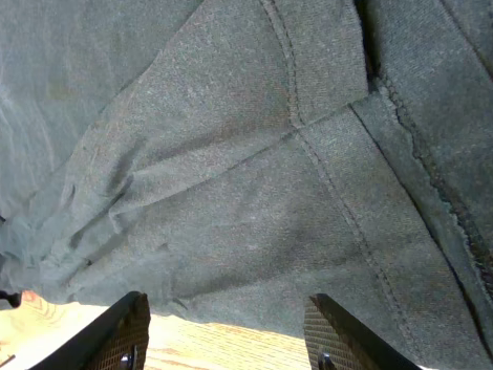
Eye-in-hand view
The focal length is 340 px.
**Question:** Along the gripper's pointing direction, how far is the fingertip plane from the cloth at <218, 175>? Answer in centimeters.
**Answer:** About 7.5 centimeters.

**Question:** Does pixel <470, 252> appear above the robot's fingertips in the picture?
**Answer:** Yes.

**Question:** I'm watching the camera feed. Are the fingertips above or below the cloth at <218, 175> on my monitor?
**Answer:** Below.

